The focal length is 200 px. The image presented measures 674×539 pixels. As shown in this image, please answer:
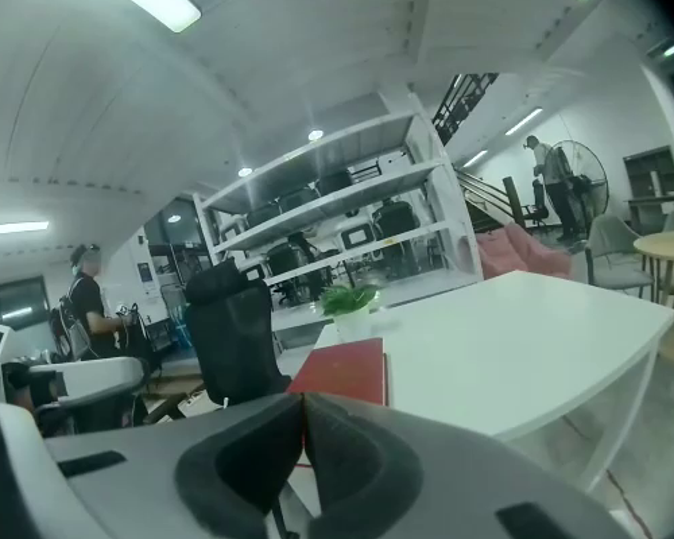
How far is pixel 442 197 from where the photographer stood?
5.609 ft

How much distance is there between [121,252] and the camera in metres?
2.73

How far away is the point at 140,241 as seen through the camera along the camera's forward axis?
326.5cm

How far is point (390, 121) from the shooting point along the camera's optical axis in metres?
1.36

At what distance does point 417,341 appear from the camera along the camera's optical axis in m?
0.45

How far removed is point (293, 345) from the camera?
216.9cm

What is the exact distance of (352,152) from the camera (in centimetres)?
169.4

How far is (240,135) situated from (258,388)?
8.320ft

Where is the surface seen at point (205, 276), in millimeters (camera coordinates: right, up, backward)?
(-629, -23, -853)

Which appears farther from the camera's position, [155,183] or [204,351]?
[155,183]

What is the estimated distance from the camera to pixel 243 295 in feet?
2.74

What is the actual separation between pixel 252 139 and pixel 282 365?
2586mm

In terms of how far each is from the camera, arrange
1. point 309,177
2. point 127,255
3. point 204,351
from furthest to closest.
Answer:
point 127,255 > point 309,177 > point 204,351

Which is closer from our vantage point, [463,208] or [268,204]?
[463,208]

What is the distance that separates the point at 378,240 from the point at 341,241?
0.27m

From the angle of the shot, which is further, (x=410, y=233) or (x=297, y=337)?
(x=297, y=337)

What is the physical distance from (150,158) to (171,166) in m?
0.34

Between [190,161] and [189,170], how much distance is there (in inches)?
4.86

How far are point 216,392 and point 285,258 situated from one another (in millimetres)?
1118

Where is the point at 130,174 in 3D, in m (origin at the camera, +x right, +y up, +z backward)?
(-2.384, 1.257, -1.598)

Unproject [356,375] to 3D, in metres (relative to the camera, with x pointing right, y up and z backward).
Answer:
(0.036, -0.169, -0.303)

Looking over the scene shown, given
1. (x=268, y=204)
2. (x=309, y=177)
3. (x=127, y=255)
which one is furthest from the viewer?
(x=127, y=255)

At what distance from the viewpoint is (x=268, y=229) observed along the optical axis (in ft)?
4.99
